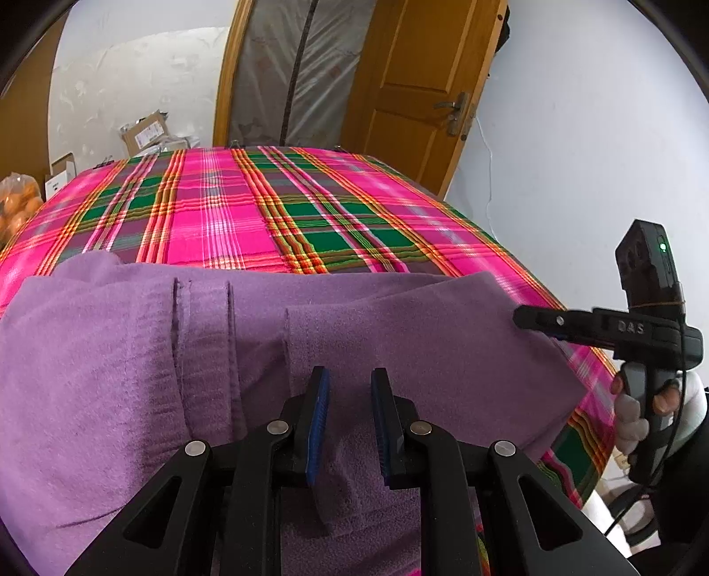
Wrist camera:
As far as I can tell, the spot at pixel (461, 129) is 767 millimeters from the camera.
As far as I can tell, the spot at pixel (468, 195) is 994 millimeters from the camera.
As far as I can tell, the spot at pixel (458, 190) is 1026 millimeters from the camera.
As far as I can tell, the spot at pixel (128, 334) is 99 millimeters from the camera.
As far as I can tell, the spot at pixel (309, 92) is 1294 millimeters from the camera.
As far as I can tell, the spot at pixel (172, 359) is 99 millimeters from the camera.
